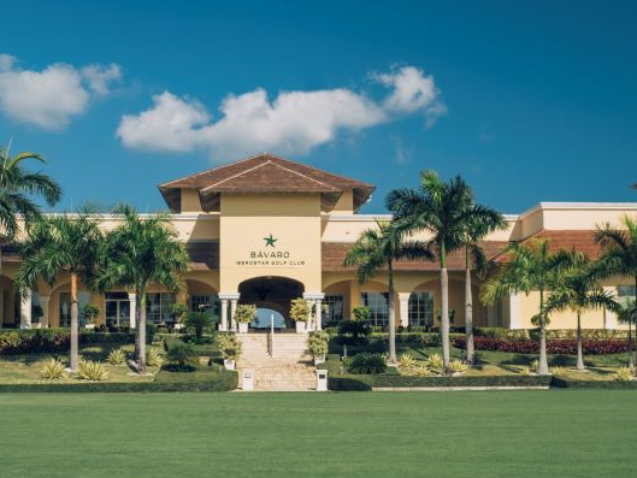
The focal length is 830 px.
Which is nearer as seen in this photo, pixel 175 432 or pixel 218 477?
pixel 218 477

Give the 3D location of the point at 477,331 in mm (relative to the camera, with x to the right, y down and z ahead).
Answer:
(7547, 4419, 39705)

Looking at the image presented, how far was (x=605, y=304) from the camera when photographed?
110 feet

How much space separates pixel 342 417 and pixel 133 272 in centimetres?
1576

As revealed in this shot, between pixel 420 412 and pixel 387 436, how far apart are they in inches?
177

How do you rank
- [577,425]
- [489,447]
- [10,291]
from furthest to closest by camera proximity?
[10,291]
[577,425]
[489,447]

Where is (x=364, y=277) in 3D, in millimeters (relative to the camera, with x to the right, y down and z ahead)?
(1971, 1676, 36090)

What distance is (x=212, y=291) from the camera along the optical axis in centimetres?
4387

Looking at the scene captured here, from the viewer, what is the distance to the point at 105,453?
1152cm

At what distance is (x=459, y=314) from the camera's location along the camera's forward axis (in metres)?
45.2

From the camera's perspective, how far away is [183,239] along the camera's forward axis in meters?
43.8

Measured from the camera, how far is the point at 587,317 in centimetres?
4123

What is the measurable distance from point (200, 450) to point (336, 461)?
6.86 feet

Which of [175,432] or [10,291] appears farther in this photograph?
[10,291]

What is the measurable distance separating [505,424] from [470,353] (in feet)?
63.4

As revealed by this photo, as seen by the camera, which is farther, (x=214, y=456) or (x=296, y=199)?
(x=296, y=199)

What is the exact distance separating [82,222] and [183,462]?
22.8 m

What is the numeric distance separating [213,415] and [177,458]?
5.69 m

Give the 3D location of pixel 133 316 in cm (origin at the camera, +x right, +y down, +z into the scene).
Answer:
(-932, 388, 4156)

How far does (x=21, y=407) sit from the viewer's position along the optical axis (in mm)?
18676

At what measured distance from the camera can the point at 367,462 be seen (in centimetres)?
1089

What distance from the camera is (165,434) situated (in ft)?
44.7

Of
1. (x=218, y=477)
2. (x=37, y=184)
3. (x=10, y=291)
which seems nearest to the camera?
(x=218, y=477)
